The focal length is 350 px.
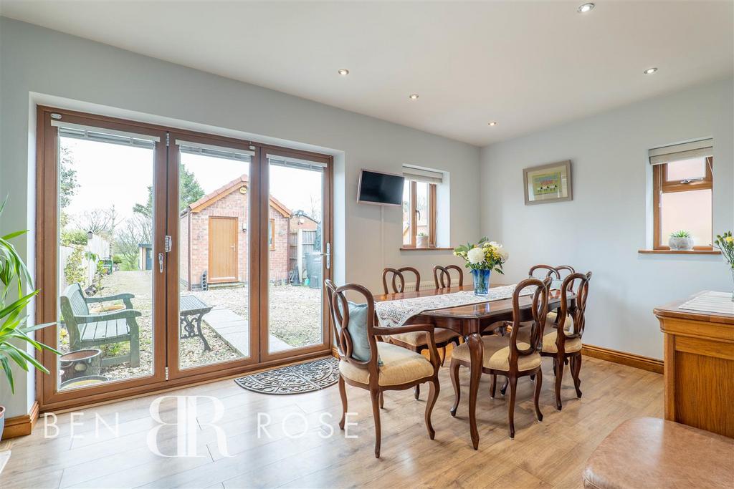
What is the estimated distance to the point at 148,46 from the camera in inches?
98.3

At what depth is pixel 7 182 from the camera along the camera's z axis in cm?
217

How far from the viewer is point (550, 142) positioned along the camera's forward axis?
4.20 meters

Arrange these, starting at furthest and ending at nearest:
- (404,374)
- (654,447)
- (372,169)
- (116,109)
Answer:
1. (372,169)
2. (116,109)
3. (404,374)
4. (654,447)

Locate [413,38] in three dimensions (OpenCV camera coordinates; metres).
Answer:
(0.32, -1.42, 2.39)

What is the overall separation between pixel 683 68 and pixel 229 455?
170 inches

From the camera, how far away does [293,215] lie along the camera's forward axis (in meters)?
3.60

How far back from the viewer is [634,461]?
3.14ft

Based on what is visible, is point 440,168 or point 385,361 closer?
point 385,361

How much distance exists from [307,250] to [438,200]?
206cm

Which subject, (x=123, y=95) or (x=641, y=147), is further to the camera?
(x=641, y=147)

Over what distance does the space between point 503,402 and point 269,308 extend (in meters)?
2.22

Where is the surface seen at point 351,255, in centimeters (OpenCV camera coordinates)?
(-16, 11, 371)

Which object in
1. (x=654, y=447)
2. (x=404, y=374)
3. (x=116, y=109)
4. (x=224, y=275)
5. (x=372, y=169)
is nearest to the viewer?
(x=654, y=447)

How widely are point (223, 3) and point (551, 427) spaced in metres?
3.35

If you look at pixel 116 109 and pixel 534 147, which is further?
pixel 534 147

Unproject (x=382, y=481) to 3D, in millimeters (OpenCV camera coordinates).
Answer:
(78, 1203, 1765)

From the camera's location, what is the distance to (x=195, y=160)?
3.04 m

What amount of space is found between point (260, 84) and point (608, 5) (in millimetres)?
2589

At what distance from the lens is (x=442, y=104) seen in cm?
354

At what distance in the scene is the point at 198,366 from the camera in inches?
119

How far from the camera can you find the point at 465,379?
3.12 meters

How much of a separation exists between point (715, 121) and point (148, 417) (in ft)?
16.7
